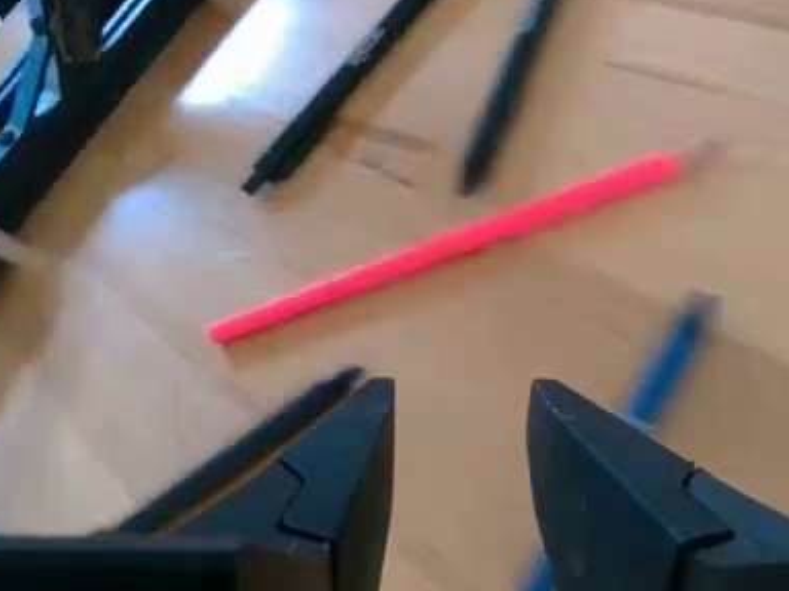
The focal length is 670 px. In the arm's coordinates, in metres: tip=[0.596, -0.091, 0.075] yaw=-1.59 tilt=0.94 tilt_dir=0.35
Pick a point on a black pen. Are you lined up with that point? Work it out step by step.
Black pen: pixel (301, 136)
Spot straight below the gripper: (562, 490)
Error right in the picture ≈ -0.075 m
Error up in the picture ≈ 0.129 m
Picture right, in the arm's axes = (cos(yaw), sin(yaw)) = (cos(-1.59), sin(-1.59)) = (-0.019, -1.000)
Picture up, in the arm's axes = (-sin(yaw), cos(yaw)) = (1.000, -0.019)
Move = error right × picture right + error up × picture up = -0.075 × (-0.019, -1.000) + 0.129 × (1.000, -0.019) = (0.130, 0.073) m
Goal = tip + move = (0.596, -0.091) + (0.130, 0.073) = (0.726, -0.018) m
Distance to move = √(0.130² + 0.073²) = 0.149 m
Lined up (within 0.02 m)? 0.149 ≥ 0.02, so no
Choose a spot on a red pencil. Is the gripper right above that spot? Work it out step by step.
Red pencil: pixel (656, 167)
Spot straight below the gripper: (562, 490)
Error right in the picture ≈ 0.036 m
Error up in the picture ≈ 0.081 m
Picture right, in the arm's axes = (cos(yaw), sin(yaw)) = (cos(-1.59), sin(-1.59)) = (-0.019, -1.000)
Picture up, in the arm's axes = (-sin(yaw), cos(yaw)) = (1.000, -0.019)
Move = error right × picture right + error up × picture up = 0.036 × (-0.019, -1.000) + 0.081 × (1.000, -0.019) = (0.080, -0.038) m
Goal = tip + move = (0.596, -0.091) + (0.080, -0.038) = (0.676, -0.129) m
Distance to move = √(0.080² + (-0.038)²) = 0.089 m
Lined up (within 0.02 m)? 0.089 ≥ 0.02, so no
